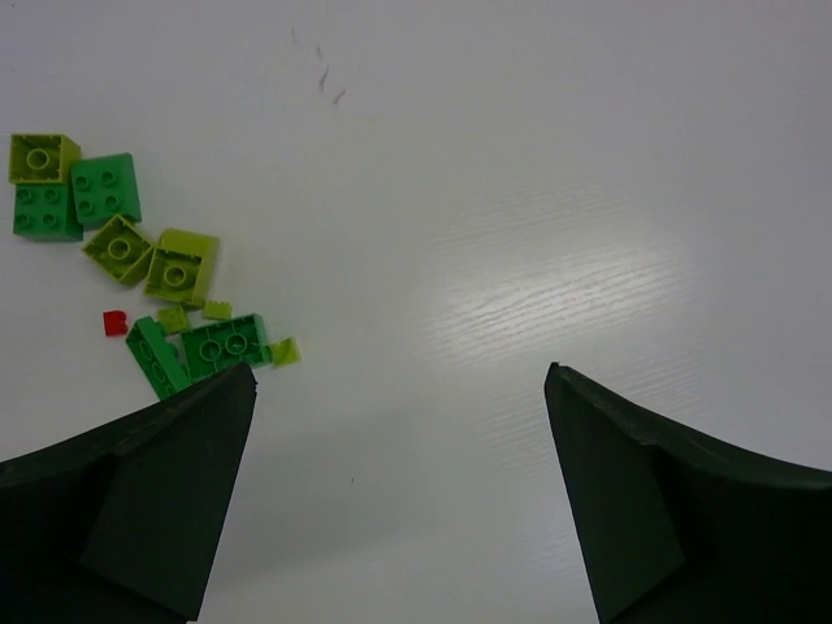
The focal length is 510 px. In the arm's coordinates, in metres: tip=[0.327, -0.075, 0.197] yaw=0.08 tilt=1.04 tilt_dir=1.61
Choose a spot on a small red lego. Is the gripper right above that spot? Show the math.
Small red lego: pixel (117, 317)
Spot straight below the gripper: (393, 388)
Error right in the image ≈ -0.177 m
Error up in the image ≈ 0.046 m
Image right, in the arm's axes = (cos(yaw), sin(yaw)) = (cos(0.08), sin(0.08)) = (0.997, 0.080)
Image up, in the arm's axes = (-sin(yaw), cos(yaw)) = (-0.080, 0.997)
Move = error right × image right + error up × image up = -0.177 × (0.997, 0.080) + 0.046 × (-0.080, 0.997) = (-0.180, 0.032) m
Target = tip + move = (0.327, -0.075) + (-0.180, 0.032) = (0.147, -0.043) m
Distance to move = √((-0.180)² + 0.032²) = 0.183 m
Lined up (within 0.02 m)? 0.183 ≥ 0.02, so no
